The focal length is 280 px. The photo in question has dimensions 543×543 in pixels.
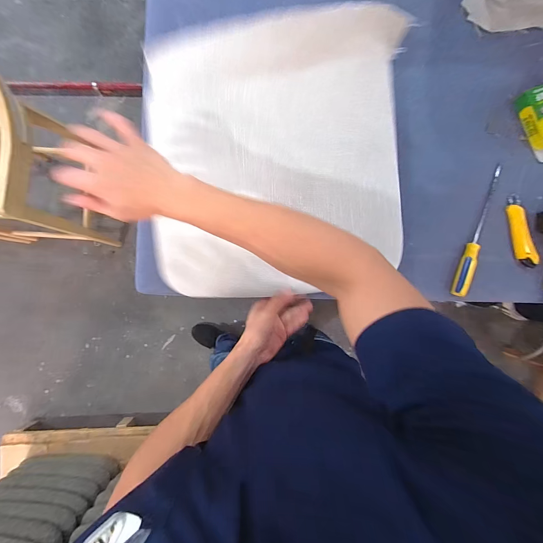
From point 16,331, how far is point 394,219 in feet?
5.637

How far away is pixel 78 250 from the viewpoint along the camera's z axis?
53.06 inches

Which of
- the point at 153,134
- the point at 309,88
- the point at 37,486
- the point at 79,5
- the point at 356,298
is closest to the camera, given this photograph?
the point at 356,298

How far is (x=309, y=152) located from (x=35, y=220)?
35.16 inches

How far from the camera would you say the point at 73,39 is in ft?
4.516

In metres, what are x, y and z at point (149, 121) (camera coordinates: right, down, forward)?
(-0.226, -0.278, 0.513)

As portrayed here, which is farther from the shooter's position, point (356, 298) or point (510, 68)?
point (510, 68)

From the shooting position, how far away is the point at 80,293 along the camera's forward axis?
1.362m

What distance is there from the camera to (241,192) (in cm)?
48.6

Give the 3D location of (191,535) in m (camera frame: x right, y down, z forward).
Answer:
(-0.054, 0.179, 0.196)

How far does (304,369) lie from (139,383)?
1246 mm

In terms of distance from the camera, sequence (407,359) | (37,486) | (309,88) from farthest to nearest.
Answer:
1. (37,486)
2. (309,88)
3. (407,359)

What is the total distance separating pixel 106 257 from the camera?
4.458 ft

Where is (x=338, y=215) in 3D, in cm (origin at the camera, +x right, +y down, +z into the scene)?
(11.4, -9.5, 46.8)

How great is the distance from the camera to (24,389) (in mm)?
1351

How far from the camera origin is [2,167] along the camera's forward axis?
0.790 metres

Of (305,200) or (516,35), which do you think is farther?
(516,35)

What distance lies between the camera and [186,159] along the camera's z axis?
0.500 metres

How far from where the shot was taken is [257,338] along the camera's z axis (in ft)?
1.459

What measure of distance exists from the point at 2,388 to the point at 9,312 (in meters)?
0.371

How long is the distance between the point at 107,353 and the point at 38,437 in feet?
1.327

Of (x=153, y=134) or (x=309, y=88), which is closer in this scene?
(x=309, y=88)

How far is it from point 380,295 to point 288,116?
35.7 centimetres
